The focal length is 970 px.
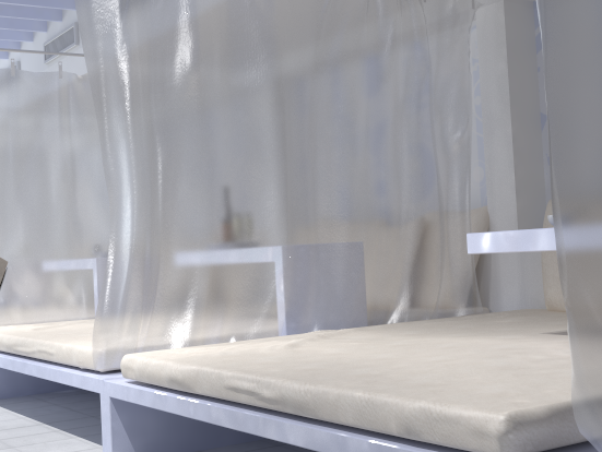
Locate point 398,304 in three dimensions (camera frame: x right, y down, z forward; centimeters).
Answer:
(43, 35, 428)

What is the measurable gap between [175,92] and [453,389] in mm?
2005

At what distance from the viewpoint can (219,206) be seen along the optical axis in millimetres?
3800

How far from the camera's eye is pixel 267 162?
12.9ft

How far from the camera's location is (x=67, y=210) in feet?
19.0

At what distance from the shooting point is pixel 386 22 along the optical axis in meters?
4.27

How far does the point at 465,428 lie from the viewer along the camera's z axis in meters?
1.88

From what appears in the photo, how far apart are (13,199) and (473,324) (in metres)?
3.03

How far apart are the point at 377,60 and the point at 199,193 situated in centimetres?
107

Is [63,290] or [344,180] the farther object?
[63,290]

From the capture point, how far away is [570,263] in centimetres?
171

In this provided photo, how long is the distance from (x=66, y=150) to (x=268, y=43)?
7.37ft

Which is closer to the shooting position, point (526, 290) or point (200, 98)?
point (200, 98)

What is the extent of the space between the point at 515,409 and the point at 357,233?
7.69 ft

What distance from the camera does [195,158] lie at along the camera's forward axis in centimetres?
376

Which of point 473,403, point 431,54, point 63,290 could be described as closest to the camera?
point 473,403

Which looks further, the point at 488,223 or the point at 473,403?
the point at 488,223

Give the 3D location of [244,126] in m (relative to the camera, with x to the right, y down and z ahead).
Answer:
(-0.23, -0.40, 3.90)

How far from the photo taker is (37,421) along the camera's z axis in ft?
15.0

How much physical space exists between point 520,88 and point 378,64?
0.79m

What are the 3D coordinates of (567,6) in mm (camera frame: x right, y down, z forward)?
(485, -400, 1732)

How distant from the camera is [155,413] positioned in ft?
11.7

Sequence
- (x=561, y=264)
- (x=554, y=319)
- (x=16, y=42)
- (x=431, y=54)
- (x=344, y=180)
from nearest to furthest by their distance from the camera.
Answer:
1. (x=561, y=264)
2. (x=554, y=319)
3. (x=344, y=180)
4. (x=431, y=54)
5. (x=16, y=42)
